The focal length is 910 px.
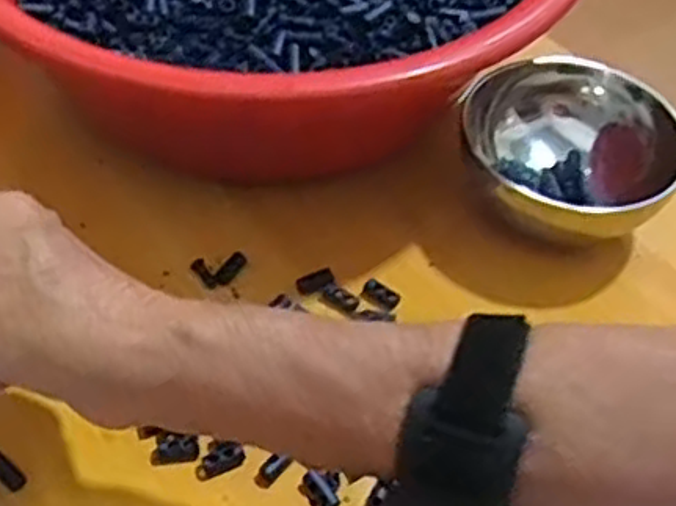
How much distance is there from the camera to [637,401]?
266 mm

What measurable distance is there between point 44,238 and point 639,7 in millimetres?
1511

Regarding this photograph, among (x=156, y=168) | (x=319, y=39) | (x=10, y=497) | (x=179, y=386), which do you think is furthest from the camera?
(x=156, y=168)

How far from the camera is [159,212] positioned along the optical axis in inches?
18.79

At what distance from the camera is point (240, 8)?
465mm

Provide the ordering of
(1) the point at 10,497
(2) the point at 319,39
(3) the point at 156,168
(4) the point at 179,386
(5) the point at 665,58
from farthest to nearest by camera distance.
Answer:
1. (5) the point at 665,58
2. (3) the point at 156,168
3. (2) the point at 319,39
4. (1) the point at 10,497
5. (4) the point at 179,386

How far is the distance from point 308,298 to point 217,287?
0.05 m

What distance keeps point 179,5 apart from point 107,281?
8.71 inches

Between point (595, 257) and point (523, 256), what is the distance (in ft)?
0.12

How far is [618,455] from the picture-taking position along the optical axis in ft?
0.87

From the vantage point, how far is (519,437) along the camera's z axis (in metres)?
0.27

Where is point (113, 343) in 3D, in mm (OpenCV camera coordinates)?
(-72, 29, 290)

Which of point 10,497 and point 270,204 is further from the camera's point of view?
point 270,204

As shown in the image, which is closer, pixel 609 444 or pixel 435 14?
pixel 609 444

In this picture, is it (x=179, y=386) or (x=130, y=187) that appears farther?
(x=130, y=187)

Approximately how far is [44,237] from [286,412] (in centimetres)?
10.6

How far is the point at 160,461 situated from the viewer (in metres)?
0.39

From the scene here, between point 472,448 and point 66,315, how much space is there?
0.442 feet

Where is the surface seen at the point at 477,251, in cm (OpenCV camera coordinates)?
(7.2, -0.1, 47.6)

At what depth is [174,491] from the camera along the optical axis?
1.241 ft

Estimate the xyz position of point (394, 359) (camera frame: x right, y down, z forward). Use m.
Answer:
(0.018, 0.033, 0.286)

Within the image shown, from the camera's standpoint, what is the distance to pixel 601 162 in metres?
0.47

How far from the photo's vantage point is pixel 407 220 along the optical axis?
1.567 ft
